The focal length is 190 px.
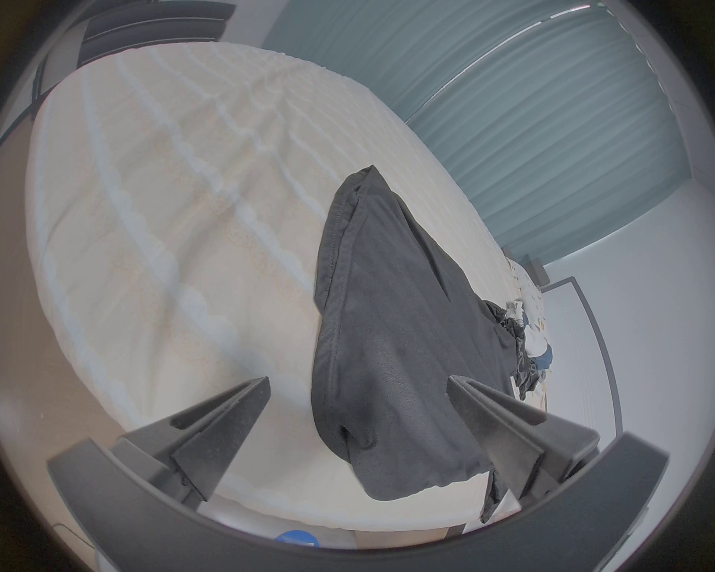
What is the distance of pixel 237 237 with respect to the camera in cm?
12.9

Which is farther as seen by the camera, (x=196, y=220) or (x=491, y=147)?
(x=491, y=147)

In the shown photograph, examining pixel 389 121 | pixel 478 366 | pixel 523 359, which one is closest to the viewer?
pixel 478 366

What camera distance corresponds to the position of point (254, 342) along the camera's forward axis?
11.3cm

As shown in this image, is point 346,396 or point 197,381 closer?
point 197,381

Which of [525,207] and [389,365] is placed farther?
[525,207]

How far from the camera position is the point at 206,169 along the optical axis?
0.125 metres

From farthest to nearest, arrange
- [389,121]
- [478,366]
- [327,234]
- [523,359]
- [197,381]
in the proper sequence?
[389,121], [523,359], [478,366], [327,234], [197,381]

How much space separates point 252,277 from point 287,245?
0.043 m

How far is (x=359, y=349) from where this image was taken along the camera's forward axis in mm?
155

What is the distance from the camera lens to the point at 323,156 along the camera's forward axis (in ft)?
0.794

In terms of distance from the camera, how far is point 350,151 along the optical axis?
0.301 m

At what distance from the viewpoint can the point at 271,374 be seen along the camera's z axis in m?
0.112

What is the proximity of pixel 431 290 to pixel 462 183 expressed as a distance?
1.491 meters

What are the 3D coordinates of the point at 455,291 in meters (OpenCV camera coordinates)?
(0.175, 0.009, 0.317)

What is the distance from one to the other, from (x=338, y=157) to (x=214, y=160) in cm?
18.8

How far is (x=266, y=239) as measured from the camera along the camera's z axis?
0.474 feet

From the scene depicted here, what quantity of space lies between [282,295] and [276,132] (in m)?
0.222

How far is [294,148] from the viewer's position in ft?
0.687

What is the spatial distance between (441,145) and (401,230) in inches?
56.83

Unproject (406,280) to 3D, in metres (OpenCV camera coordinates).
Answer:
(0.061, -0.007, 0.234)

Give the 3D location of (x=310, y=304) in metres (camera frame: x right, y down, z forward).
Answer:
(-0.037, 0.015, 0.150)
